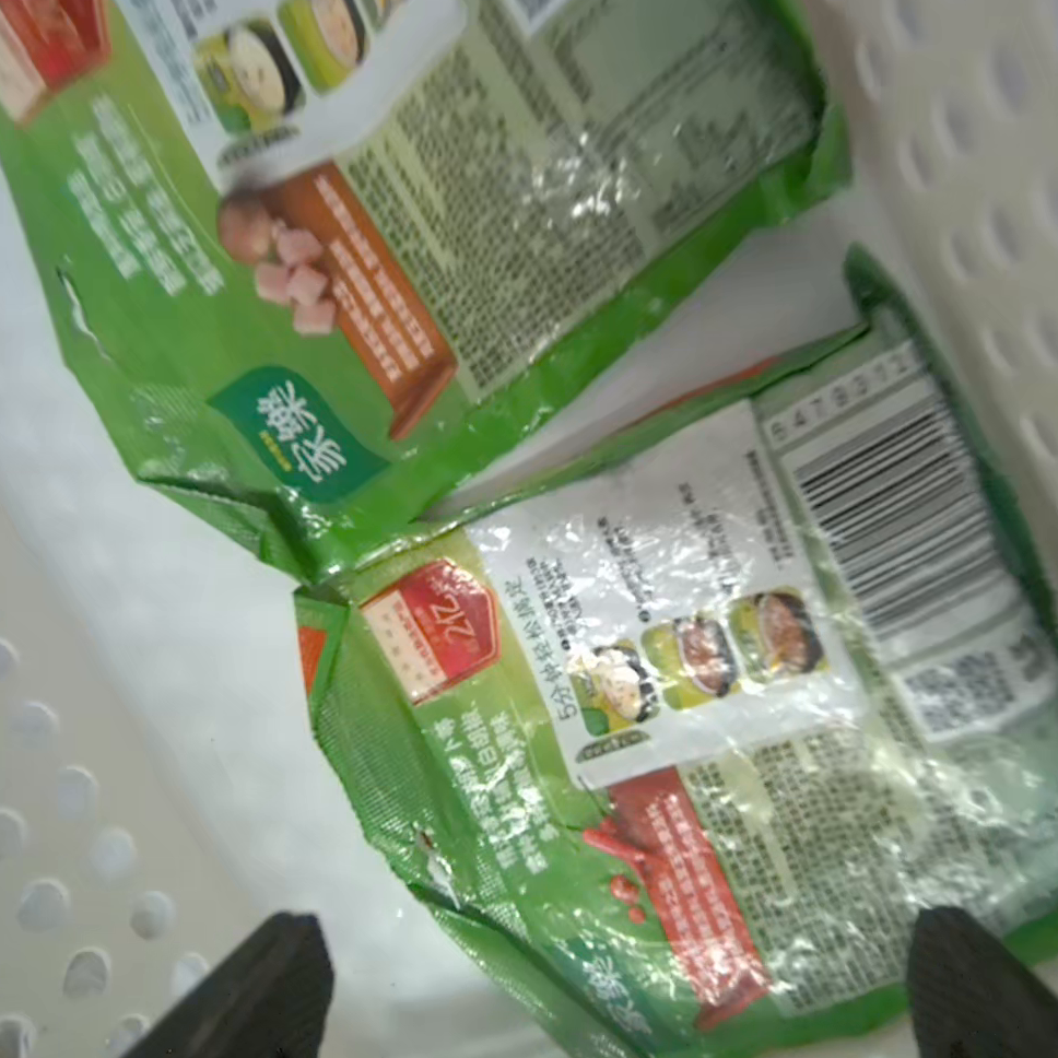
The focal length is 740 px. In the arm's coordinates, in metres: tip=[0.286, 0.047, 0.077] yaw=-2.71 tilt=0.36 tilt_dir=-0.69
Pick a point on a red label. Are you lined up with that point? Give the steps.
Red label: at (653, 835)
Where the gripper would land: (665, 767)
Error right in the image ≈ -0.002 m
Error up in the image ≈ -0.014 m
Image right, in the arm's axes = (cos(yaw), sin(yaw)) = (cos(-2.71), sin(-2.71)) = (-0.908, -0.418)
Image up, in the arm's axes = (-sin(yaw), cos(yaw)) = (0.418, -0.908)
Move = error right * image right + error up * image up = -0.002 * (-0.908, -0.418) + (-0.014) * (0.418, -0.908) = (-0.004, 0.014) m
Goal = tip + move = (0.286, 0.047) + (-0.004, 0.014) = (0.282, 0.061) m
Length of the move = sqrt((-0.004)^2 + 0.014^2) = 0.015 m
Lined up (within 0.02 m)? 0.015 < 0.02, so yes
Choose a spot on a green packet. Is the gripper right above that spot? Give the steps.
Green packet: at (390, 129)
Where the gripper would land: (665, 767)
Error right in the image ≈ -0.049 m
Error up in the image ≈ 0.109 m
Image right, in the arm's axes = (cos(yaw), sin(yaw)) = (cos(-2.71), sin(-2.71)) = (-0.908, -0.418)
Image up, in the arm's axes = (-sin(yaw), cos(yaw)) = (0.418, -0.908)
Move = error right * image right + error up * image up = -0.049 * (-0.908, -0.418) + 0.109 * (0.418, -0.908) = (0.090, -0.078) m
Goal = tip + move = (0.286, 0.047) + (0.090, -0.078) = (0.376, -0.031) m
Length of the move = sqrt(0.090^2 + (-0.078)^2) = 0.119 m
Lined up (within 0.02 m)? 0.119 >= 0.02, so no
